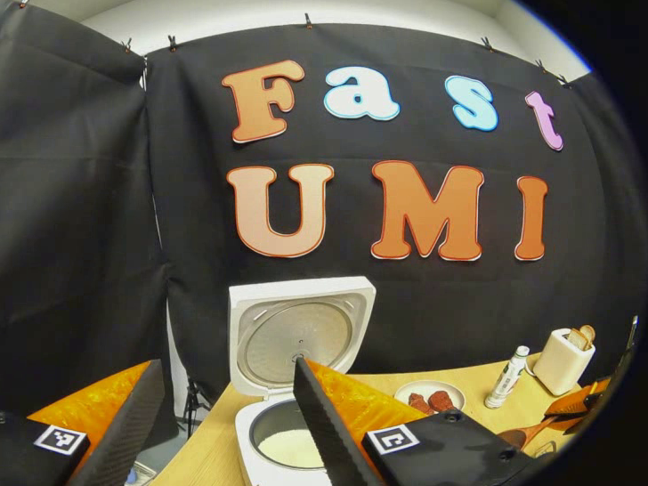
Which is further into the scene, point (x=5, y=308) or point (x=382, y=263)? Use a full sentence.
Answer: Of point (x=5, y=308) and point (x=382, y=263), the one with the larger depth is point (x=382, y=263).
What distance is point (x=168, y=140) from the camera at (millimetres)? No need to be exact. Use a full sentence.
Answer: From where the picture was taken, point (x=168, y=140) is about 832 millimeters away.
Give the depth of point (x=233, y=84) relative to the camera. Measure in millimetres. No need to be exact. Use a full sentence.
Answer: Point (x=233, y=84) sits 809 millimeters from the camera.
How far does the camera sit from point (x=108, y=45) (millimetres)? No need to be exact. Use a full sentence.
Answer: Relative to the camera, point (x=108, y=45) sits at a depth of 534 millimeters.
If I'm looking through this camera, how far away is point (x=311, y=370) (millimetres)? No need to be exact. Use a full sentence.
Answer: Looking through the camera, point (x=311, y=370) is about 136 millimeters away.
What depth does the camera see point (x=297, y=105) at (millimetres)? No need to be exact. Use a full sentence.
Answer: The depth of point (x=297, y=105) is 814 millimeters.
